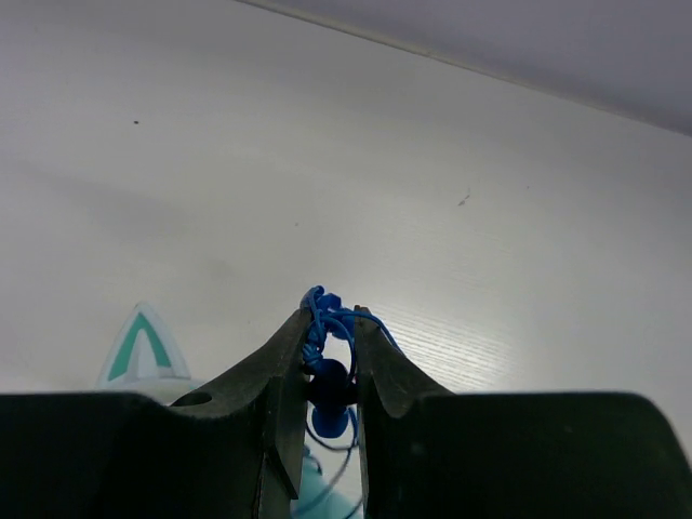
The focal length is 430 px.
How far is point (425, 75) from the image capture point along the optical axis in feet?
1.690

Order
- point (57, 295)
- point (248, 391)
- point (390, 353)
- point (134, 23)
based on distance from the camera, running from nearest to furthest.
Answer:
point (248, 391) → point (390, 353) → point (57, 295) → point (134, 23)

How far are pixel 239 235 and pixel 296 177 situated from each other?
86 millimetres

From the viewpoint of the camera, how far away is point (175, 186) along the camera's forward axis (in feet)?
1.395

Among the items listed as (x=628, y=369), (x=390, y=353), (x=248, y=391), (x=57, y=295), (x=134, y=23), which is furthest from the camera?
(x=134, y=23)

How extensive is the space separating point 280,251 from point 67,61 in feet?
1.076

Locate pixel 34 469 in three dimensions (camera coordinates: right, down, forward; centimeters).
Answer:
(-2.2, 1.5, 3.0)

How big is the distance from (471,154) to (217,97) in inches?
11.40

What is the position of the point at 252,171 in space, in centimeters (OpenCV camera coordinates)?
(-9.9, -9.4, 44.1)

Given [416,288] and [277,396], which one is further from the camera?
[416,288]

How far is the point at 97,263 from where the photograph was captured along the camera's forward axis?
389mm

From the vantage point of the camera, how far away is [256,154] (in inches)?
17.68

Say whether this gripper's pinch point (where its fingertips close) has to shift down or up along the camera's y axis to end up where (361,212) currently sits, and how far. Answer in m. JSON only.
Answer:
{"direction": "up", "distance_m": 0.070}

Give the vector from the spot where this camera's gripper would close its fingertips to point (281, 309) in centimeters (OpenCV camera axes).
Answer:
(-5.6, 2.4, 24.3)

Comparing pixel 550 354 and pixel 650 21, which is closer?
pixel 550 354

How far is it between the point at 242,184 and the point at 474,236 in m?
0.243

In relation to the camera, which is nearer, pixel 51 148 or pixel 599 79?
pixel 51 148

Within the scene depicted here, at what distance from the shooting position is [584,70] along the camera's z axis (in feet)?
1.647

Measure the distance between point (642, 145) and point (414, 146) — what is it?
0.287 m

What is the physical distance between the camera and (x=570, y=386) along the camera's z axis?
1.292ft

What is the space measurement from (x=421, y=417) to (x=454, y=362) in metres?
0.378

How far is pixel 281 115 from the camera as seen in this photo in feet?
1.544

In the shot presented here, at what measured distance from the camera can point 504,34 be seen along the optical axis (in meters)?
0.491

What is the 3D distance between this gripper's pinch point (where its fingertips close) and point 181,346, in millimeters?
268

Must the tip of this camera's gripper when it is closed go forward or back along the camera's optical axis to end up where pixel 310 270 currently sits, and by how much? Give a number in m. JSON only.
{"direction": "forward", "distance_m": 0.259}

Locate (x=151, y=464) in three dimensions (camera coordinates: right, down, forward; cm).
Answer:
(-1.6, 1.7, 3.5)

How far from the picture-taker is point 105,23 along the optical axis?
49.2 cm
